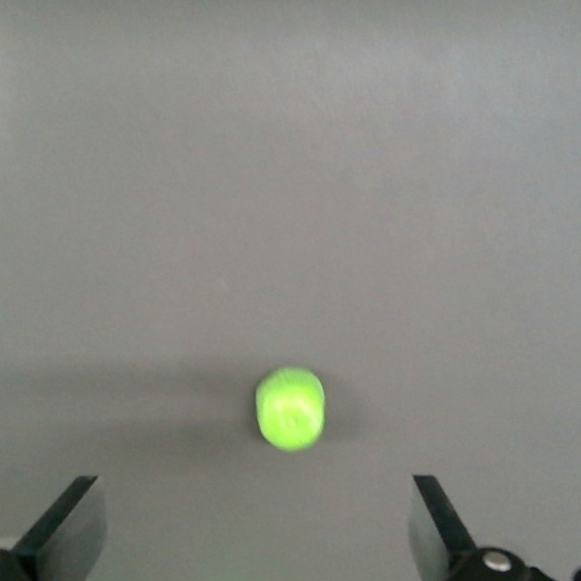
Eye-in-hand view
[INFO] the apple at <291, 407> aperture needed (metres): 0.07
